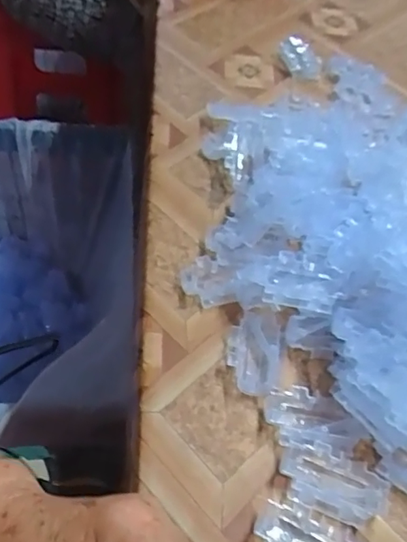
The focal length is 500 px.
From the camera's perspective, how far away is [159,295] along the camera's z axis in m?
0.429

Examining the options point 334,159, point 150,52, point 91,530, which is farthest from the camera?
point 150,52

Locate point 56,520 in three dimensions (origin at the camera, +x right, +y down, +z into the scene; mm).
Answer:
(-69, 118, 213)

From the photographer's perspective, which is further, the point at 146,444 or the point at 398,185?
the point at 398,185

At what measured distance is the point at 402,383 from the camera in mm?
347

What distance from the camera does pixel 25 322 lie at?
107.4 centimetres

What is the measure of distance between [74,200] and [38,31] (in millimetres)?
365

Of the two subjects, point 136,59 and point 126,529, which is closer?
point 126,529

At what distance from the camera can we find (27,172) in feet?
3.590

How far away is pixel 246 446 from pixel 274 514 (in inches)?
1.97

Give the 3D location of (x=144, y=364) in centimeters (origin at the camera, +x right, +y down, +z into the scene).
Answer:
(-4.7, 7.3, 37.9)

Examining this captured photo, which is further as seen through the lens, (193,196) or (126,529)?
(193,196)

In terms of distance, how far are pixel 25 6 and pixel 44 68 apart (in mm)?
507

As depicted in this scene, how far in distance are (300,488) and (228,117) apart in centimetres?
38.9

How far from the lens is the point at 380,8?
2.585 feet

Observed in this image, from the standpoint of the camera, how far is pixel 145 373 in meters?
0.375

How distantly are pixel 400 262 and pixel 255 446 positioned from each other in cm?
16.2

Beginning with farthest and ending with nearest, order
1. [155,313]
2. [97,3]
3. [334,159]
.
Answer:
[97,3], [334,159], [155,313]

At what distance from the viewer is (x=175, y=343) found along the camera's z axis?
39.8 cm

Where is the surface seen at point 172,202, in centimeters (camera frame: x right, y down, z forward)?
(-3.3, -6.1, 50.4)

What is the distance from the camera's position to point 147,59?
0.999m

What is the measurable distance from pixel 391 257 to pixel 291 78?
0.343m

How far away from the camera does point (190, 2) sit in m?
0.752
